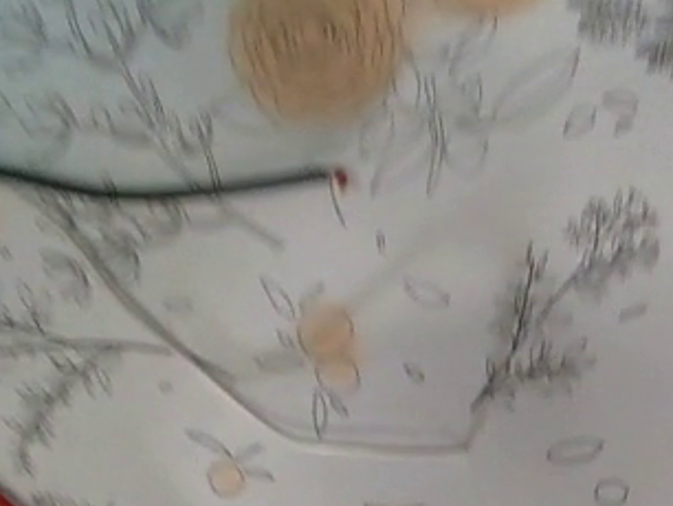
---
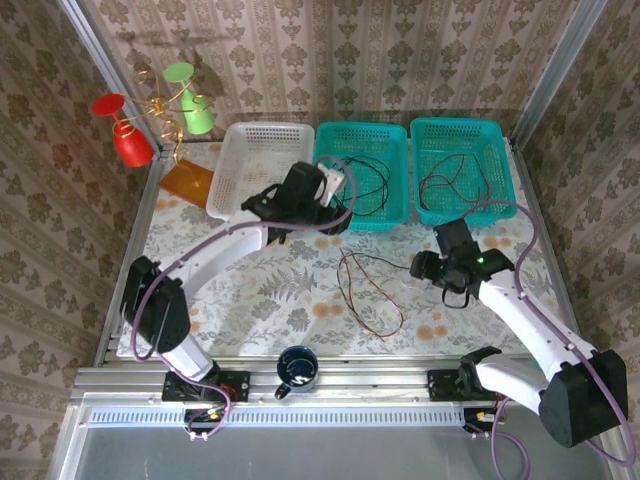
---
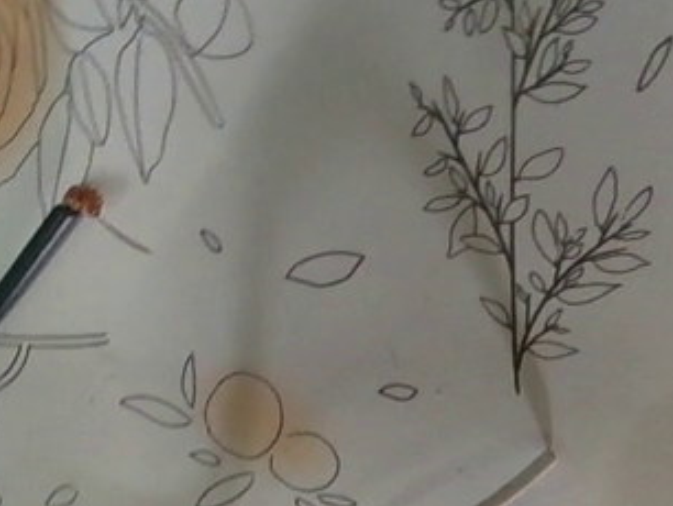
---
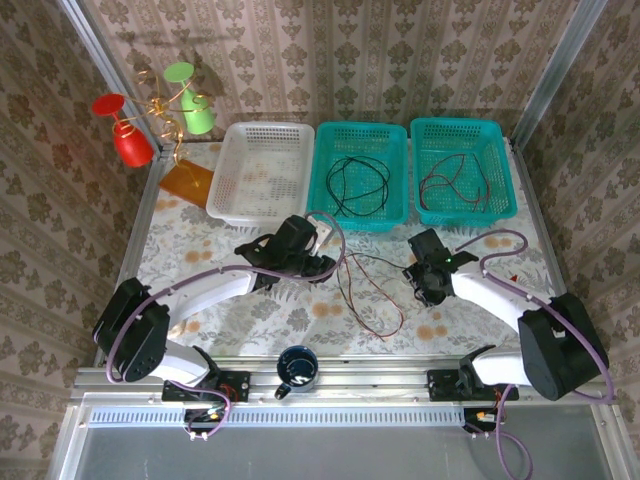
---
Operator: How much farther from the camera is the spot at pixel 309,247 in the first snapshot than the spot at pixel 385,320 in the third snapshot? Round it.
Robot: 9 cm.
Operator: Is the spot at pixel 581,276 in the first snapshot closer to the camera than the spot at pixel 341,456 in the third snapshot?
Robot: No.
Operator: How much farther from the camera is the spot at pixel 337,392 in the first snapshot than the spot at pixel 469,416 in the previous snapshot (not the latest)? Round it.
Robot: 9 cm.
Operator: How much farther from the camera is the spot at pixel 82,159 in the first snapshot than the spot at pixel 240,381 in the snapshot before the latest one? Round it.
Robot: 9 cm.
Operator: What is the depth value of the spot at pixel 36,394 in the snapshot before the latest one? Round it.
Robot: 12 cm.
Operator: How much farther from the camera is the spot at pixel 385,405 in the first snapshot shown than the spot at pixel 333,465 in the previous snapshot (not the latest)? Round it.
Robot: 8 cm.
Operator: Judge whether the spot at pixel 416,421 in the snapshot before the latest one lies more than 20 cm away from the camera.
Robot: No.
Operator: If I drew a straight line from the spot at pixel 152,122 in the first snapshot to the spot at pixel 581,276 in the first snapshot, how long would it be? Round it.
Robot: 10 cm.
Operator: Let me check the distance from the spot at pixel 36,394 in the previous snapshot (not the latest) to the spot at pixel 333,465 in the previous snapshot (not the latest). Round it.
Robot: 4 cm.
